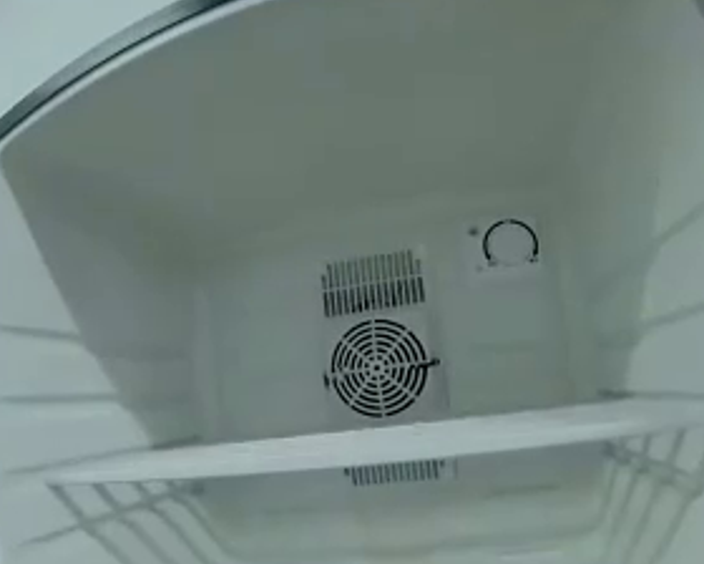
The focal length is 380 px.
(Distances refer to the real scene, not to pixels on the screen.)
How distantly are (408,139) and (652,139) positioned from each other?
0.479ft

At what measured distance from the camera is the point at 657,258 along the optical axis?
0.557 feet

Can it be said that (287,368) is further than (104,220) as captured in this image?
Yes

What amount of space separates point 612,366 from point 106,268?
37.6 centimetres

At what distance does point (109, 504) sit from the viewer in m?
0.215

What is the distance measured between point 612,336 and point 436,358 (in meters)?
0.139

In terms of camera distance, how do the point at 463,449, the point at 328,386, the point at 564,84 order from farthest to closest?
the point at 328,386, the point at 564,84, the point at 463,449

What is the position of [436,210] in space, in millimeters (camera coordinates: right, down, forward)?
(71, -64, 338)

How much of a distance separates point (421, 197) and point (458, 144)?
0.075 metres

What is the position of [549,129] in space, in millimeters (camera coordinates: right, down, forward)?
(122, -105, 233)

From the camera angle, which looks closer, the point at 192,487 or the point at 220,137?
the point at 220,137

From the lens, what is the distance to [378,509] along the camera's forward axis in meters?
0.286

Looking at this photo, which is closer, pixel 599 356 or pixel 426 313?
pixel 599 356

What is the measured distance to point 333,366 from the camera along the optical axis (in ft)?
1.071

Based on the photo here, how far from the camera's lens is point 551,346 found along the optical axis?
28.4 cm

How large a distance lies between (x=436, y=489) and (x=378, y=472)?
2.09 inches

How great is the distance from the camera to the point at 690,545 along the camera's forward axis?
114 millimetres

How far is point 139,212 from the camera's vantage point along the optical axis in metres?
0.294

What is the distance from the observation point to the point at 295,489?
308 mm

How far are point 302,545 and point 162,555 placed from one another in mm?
125

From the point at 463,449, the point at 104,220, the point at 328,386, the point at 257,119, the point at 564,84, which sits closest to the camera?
the point at 463,449

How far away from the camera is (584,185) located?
0.259 meters

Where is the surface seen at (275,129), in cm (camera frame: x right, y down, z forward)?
(-4.7, -9.4, 24.4)
